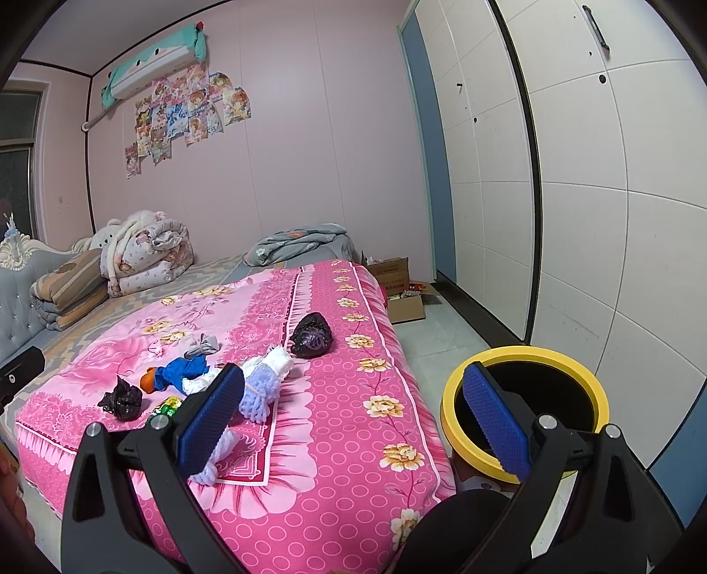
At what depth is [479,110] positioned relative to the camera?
913 mm

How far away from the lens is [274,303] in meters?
0.682

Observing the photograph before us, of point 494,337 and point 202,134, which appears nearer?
point 494,337

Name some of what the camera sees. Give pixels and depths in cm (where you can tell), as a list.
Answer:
- yellow-rimmed black bin (526, 406)
- lilac net (261, 393)
- black bag (312, 336): 42.7 cm
- white wardrobe (597, 221)

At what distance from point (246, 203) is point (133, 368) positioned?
1.572 metres

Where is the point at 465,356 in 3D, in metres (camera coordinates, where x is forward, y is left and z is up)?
(1.259, -0.553, -0.356)

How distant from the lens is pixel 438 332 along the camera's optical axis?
152.4 centimetres

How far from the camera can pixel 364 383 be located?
0.366 m

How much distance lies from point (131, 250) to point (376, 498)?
179.0cm

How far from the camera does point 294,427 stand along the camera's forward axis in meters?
0.282

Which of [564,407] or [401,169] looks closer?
[564,407]

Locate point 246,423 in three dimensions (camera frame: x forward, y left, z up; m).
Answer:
(0.286, 0.135, -0.170)

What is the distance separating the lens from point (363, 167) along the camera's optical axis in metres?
1.750

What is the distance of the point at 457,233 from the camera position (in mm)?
1489

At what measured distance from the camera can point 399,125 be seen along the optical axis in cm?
165.7

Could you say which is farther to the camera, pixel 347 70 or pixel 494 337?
pixel 347 70

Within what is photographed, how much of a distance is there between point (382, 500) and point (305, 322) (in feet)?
1.040

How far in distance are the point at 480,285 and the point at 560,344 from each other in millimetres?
633
